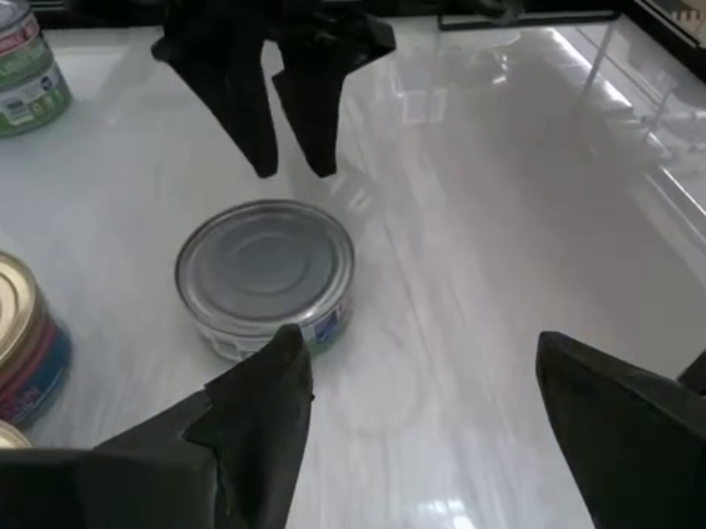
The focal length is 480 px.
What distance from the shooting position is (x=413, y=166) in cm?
34.0

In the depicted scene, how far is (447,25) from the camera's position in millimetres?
482

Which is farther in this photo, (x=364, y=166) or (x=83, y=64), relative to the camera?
(x=83, y=64)

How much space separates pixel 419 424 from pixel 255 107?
0.169 metres

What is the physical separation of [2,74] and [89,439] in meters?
0.254

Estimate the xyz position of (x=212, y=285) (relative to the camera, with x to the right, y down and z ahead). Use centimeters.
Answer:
(-6.6, 1.0, 23.2)

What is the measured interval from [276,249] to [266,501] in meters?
0.180

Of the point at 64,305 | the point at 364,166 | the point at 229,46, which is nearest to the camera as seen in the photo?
the point at 229,46

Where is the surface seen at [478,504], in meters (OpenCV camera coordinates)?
(0.052, 0.100, 0.195)

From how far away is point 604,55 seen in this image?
45.5 cm

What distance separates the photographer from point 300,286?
9.14 inches

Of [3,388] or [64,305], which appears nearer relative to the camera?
[3,388]

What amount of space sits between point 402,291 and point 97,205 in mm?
203

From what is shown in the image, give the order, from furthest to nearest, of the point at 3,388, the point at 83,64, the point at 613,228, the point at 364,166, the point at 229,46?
1. the point at 83,64
2. the point at 364,166
3. the point at 613,228
4. the point at 229,46
5. the point at 3,388

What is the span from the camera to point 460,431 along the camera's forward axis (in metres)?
0.215

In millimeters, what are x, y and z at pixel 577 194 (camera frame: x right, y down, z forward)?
(156, -48, 320)

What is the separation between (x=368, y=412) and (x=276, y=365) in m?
0.148

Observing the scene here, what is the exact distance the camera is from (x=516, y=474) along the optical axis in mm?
202

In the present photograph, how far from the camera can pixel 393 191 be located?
1.058ft

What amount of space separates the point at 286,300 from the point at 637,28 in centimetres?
51.2

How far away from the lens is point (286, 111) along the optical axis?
0.939 feet

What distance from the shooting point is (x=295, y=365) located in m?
0.089

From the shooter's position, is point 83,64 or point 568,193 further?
point 83,64
